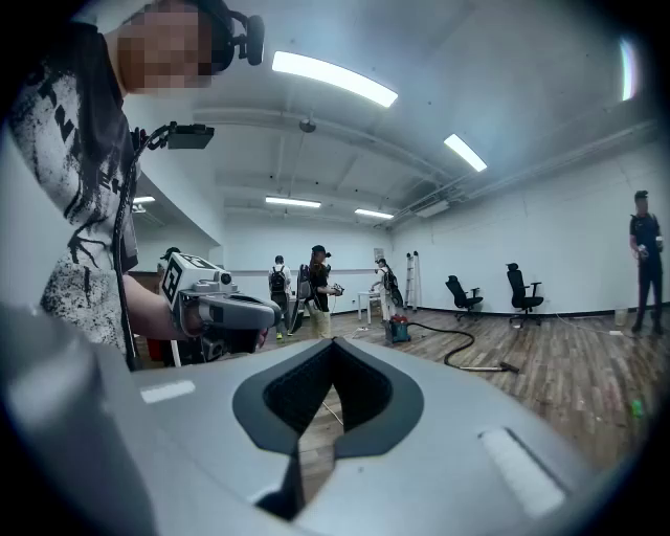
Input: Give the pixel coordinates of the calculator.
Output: The camera can't see the calculator from here.
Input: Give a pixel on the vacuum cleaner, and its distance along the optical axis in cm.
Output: 398,331, 246 centimetres
